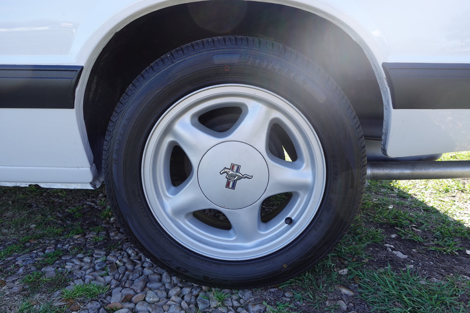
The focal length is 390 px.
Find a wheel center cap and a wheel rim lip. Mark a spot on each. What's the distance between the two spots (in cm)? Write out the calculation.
Wheel center cap: at (233, 175), depth ≈ 91.2 cm
Wheel rim lip: at (192, 226), depth ≈ 96.9 cm
Offset across the image ≈ 16.8 cm
Depth offset = 96.9 − 91.2 = 5.7 cm
Straight-line distance = √(offset across the image² + depth offset²) = √(16.8² + 5.7²) = 17.7 cm
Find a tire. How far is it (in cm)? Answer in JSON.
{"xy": [235, 162], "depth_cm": 90.9}
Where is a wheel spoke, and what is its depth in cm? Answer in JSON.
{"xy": [193, 138], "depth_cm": 91.0}
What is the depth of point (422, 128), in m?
0.87
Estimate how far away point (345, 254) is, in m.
1.08
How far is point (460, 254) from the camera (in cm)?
111.0
